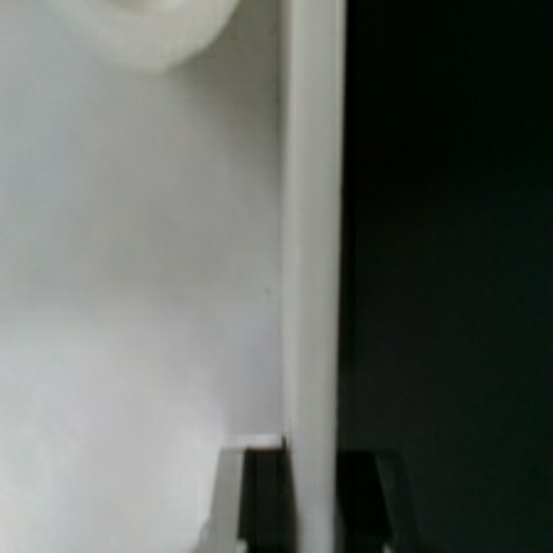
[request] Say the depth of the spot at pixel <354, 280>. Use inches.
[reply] 3.7 inches
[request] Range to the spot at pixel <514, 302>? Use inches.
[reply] 3.9 inches
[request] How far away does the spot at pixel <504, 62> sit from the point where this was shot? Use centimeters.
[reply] 8.7 centimeters
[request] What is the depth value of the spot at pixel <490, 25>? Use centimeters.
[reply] 8.5 centimeters
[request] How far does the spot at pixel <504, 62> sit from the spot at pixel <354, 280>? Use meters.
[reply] 0.043 meters
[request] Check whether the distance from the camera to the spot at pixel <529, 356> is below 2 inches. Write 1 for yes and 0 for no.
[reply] 0
